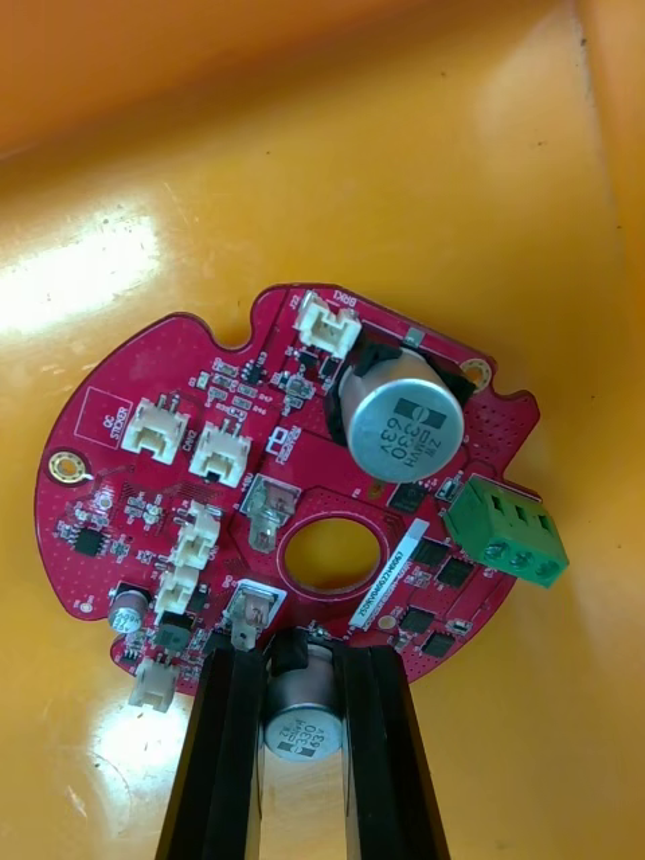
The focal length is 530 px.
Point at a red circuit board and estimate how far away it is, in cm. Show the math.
Location: (285, 440)
Edge pixels: (37, 501), (502, 472)
Span in the image = sqrt((502 - 37)**2 + (501 - 472)**2) = 466 px
True span ~ 8.7 cm
Depth = focal length * true span / span in the image = 530 * 8.7 / 466 = 9.9 cm
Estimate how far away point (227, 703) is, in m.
0.087
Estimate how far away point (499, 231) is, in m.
0.095
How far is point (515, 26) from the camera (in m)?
0.087
